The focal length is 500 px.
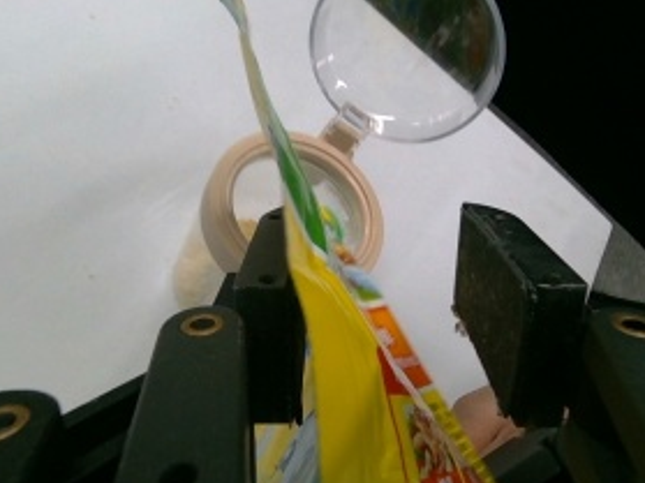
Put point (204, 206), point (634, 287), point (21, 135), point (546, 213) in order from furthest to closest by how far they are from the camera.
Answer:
point (634, 287), point (546, 213), point (21, 135), point (204, 206)

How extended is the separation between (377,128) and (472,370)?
185 mm

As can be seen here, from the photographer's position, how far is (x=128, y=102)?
1.023 feet

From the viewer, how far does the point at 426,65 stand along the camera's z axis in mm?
214

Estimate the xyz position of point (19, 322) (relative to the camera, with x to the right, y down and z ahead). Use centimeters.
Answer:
(-14.2, 3.8, 23.8)

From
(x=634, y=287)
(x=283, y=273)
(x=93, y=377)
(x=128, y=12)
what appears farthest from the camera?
(x=634, y=287)

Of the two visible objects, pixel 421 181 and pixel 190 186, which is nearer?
pixel 190 186

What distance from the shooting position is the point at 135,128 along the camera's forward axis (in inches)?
12.04

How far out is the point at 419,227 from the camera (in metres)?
0.364

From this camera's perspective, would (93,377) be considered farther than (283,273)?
Yes

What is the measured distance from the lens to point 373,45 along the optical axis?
0.216 meters

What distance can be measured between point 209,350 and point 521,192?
1.329 feet

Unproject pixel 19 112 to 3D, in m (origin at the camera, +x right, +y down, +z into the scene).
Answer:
(-0.169, -0.072, 0.282)

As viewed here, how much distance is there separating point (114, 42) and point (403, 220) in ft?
0.744

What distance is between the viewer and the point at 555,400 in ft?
0.273

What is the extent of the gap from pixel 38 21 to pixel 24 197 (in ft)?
0.407

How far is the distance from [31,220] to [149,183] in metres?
0.064

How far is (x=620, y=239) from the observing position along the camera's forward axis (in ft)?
4.841

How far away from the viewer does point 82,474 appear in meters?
0.062

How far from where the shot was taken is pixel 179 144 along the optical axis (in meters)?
0.313

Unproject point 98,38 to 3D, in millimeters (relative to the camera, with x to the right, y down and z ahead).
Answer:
(-144, -131, 323)

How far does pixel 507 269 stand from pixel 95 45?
321mm

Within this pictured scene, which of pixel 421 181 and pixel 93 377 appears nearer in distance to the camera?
pixel 93 377
